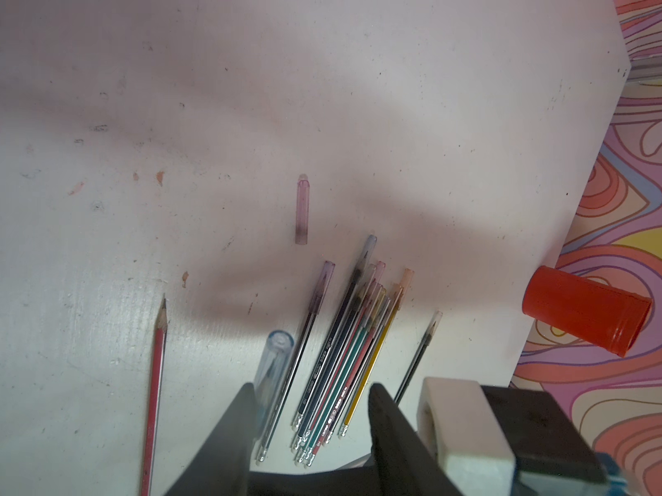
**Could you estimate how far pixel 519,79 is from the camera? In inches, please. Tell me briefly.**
The estimated depth of pixel 519,79 from the camera is 14.4 inches.

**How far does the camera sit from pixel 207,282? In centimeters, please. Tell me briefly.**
The estimated depth of pixel 207,282 from the camera is 19.1 centimeters.

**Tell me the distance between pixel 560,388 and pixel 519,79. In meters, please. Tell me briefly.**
The distance of pixel 560,388 from pixel 519,79 is about 0.654 meters.

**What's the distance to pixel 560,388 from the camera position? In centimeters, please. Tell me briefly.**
Pixel 560,388 sits 67.6 centimeters from the camera.

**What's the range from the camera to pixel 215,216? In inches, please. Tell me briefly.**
Relative to the camera, pixel 215,216 sits at a depth of 7.2 inches.

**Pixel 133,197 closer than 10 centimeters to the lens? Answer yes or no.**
No.

